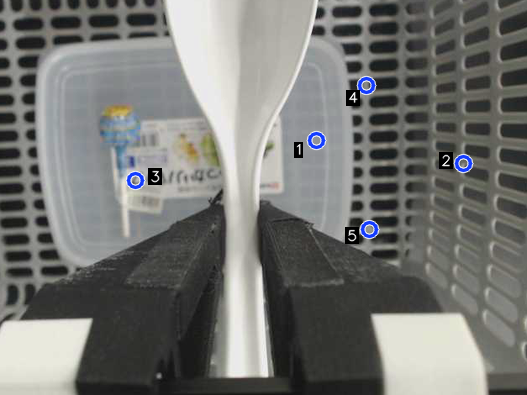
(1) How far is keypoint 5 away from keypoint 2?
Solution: They're about 10.1 centimeters apart.
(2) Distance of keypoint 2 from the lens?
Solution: Around 38.5 centimeters.
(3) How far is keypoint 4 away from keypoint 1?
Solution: approx 10.2 centimeters
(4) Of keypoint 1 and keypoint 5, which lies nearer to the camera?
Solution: Keypoint 1 is closest.
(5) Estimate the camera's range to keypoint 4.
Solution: I'd estimate 43.5 centimeters.
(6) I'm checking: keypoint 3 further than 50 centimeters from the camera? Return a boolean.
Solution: False
